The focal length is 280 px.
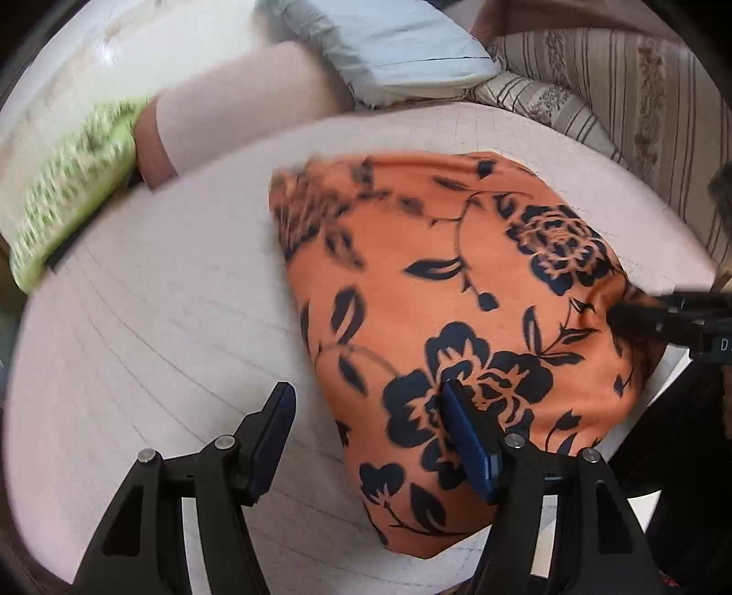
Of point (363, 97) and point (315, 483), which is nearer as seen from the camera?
point (315, 483)

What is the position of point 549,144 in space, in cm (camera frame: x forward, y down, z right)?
(38.9, -33.2, 36.2)

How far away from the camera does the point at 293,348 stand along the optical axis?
194 millimetres

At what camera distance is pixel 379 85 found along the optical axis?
417 mm

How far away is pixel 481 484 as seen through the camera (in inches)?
2.54

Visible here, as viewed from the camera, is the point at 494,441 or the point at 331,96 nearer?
the point at 494,441

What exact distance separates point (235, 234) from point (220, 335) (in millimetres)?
130

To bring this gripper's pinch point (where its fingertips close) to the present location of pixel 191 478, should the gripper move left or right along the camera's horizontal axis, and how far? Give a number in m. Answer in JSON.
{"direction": "left", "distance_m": 0.051}

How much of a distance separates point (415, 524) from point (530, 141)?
0.588 metres

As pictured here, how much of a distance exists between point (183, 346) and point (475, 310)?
21.9 cm

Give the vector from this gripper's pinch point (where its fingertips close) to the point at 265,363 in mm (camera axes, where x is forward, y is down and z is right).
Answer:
(57, 0, -70)

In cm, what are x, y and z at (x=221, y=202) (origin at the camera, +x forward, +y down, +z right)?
(32.8, -15.3, -19.7)

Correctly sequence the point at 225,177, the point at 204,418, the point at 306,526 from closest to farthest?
the point at 306,526
the point at 204,418
the point at 225,177

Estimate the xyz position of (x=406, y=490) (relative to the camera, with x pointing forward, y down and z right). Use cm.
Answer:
(9.1, 6.7, 1.6)

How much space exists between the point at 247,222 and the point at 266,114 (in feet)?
1.235

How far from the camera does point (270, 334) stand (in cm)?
20.1

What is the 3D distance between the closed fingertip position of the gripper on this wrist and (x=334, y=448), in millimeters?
52

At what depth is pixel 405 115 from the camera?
18.54 inches

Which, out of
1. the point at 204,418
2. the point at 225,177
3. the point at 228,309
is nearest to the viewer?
the point at 204,418

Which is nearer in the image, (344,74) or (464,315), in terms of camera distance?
(464,315)

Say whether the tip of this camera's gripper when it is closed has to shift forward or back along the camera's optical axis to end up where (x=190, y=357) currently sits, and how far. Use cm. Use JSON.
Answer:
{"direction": "forward", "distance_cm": 6.3}

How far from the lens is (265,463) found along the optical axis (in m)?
0.076

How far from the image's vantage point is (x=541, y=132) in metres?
0.427

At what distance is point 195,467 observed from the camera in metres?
0.065

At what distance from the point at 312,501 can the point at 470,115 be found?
680 mm

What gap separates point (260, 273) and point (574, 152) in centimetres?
60.8

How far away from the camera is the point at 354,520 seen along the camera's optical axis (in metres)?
0.128
